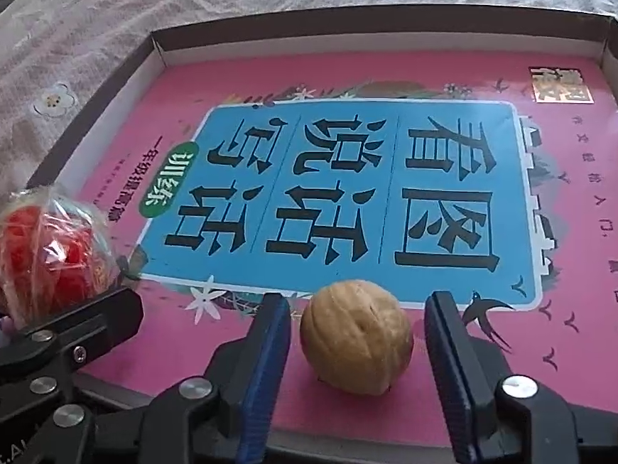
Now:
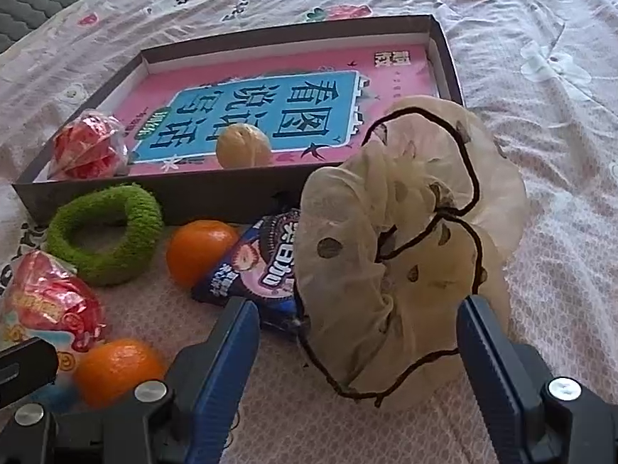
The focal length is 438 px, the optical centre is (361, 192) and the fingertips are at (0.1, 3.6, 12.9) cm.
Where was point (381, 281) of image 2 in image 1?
out of view
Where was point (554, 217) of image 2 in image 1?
out of view
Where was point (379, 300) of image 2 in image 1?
out of view
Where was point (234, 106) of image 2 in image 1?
[310, 165]
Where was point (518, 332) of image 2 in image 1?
out of view
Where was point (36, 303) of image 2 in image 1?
out of view
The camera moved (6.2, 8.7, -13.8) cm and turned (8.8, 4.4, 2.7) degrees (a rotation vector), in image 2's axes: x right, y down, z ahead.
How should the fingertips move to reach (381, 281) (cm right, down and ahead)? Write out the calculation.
Same point in image 1: out of view, so can't triangulate
Depth by eye ≈ 15.1 cm
Right of the camera = (x - centre x) * depth / focal length = (381 - 361) * 15.1 / 438 = 0.7 cm
Down from the camera = (y - centre y) * depth / focal length = (281 - 192) * 15.1 / 438 = 3.1 cm
From the fingertips = (right, down, depth) - fingertips = (0.7, 3.1, 15.1) - (0.1, 3.6, 12.9) = (0.6, -0.5, 2.2) cm
Would the fingertips close on that exact spot? no
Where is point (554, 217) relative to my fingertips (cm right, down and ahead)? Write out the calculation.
Same point in image 1: out of view, so can't triangulate
Depth by eye ≈ 21.7 cm
Right of the camera ≈ 10.3 cm
Down from the camera ≈ 1.3 cm
From the fingertips = (right, down, depth) - fingertips = (10.3, 1.3, 21.7) - (0.1, 3.6, 12.9) = (10.2, -2.3, 8.8) cm
Would the fingertips close on that exact spot? no
